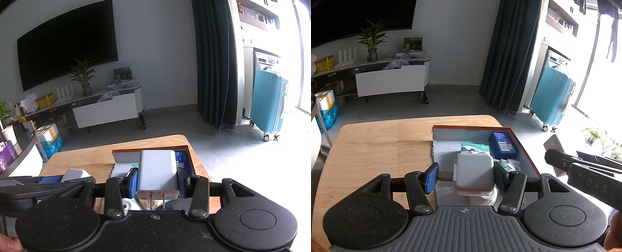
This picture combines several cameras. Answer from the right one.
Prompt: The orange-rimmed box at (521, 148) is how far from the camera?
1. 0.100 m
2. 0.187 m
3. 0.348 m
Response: 3

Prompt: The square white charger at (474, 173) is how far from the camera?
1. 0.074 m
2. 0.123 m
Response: 2

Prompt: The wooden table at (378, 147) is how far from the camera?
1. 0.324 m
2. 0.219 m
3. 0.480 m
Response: 1

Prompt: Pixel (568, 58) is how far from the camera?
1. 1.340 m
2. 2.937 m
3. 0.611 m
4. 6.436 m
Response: 1

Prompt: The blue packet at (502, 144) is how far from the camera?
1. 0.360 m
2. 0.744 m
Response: 1

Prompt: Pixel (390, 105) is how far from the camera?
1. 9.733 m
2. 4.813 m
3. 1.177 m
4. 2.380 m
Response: 3

